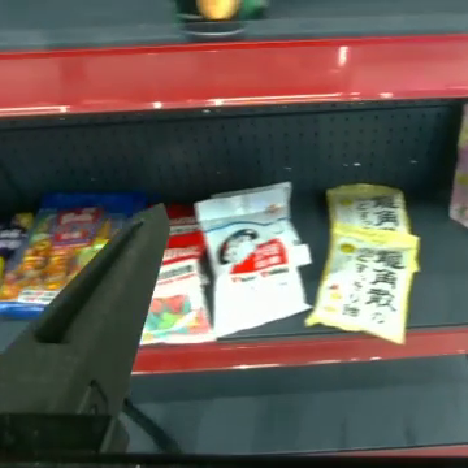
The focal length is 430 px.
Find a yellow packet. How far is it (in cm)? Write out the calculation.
Location: (372, 255)
Endpoints: (324, 273), (409, 289)
Span in the image = sqrt((409 - 324)^2 + (289 - 273)^2) = 86 px
True span ≈ 12.6 cm
Depth = focal length * true span / span in the image = 430 * 12.6 / 86 = 63.0 cm
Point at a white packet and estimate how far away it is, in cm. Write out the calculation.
Location: (260, 290)
Endpoints: (212, 268), (293, 252)
Span in the image = sqrt((293 - 212)^2 + (268 - 252)^2) = 83 px
True span ≈ 12.4 cm
Depth = focal length * true span / span in the image = 430 * 12.4 / 83 = 64.2 cm
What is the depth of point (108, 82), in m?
0.287
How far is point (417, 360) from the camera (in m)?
0.988
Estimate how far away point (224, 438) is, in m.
0.894
